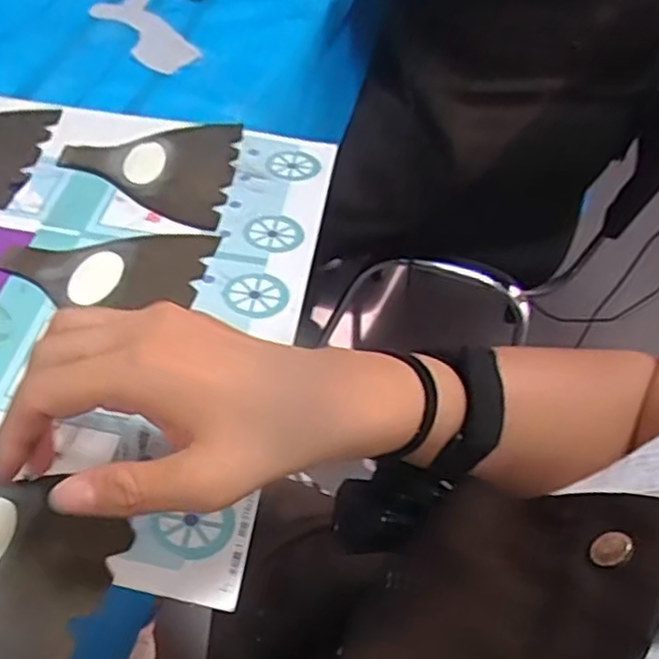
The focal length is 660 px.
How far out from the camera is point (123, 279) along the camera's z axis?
1.361 feet

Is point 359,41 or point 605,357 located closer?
point 605,357

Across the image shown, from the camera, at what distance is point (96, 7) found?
2.159ft

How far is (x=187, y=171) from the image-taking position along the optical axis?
1.662ft

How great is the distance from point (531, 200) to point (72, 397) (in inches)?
31.80

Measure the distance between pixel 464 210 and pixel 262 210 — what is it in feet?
1.67

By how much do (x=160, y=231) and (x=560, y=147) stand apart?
583 millimetres

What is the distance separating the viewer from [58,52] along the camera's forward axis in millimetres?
606

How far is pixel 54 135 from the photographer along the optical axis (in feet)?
1.72

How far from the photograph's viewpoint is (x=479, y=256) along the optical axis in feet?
3.33

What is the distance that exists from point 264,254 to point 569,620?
0.992ft

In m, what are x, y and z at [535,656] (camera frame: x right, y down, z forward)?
(0.066, 0.108, 0.210)

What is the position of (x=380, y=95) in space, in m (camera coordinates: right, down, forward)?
(0.042, -0.248, 0.877)

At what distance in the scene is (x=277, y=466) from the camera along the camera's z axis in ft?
0.79

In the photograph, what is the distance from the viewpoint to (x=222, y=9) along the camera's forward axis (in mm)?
688

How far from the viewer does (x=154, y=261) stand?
1.411ft

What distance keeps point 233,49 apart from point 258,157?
15.6cm

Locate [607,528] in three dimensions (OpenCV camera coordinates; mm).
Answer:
(88, 68, 224)

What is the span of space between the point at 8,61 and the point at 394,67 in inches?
16.87
